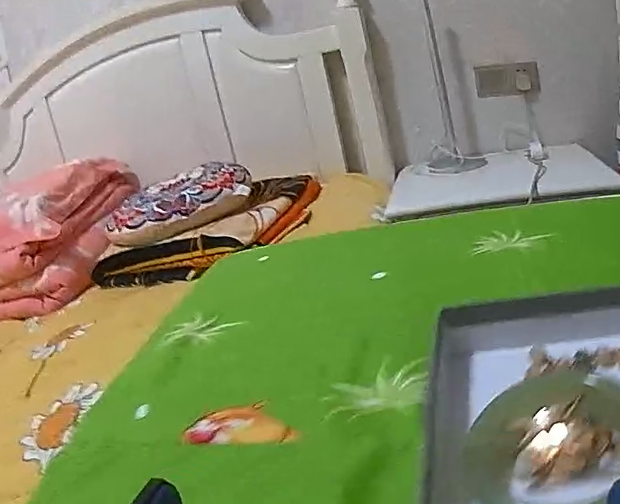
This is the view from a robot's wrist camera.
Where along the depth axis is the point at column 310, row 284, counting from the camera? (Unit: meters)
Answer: 0.426 meters
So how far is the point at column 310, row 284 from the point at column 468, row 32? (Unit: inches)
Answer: 43.9 inches
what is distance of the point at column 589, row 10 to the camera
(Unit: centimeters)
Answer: 113.9 centimeters
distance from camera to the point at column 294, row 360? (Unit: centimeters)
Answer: 32.0 centimeters
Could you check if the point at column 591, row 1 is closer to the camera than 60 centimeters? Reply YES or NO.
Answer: NO
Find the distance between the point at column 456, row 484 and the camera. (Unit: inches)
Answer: 7.2 inches
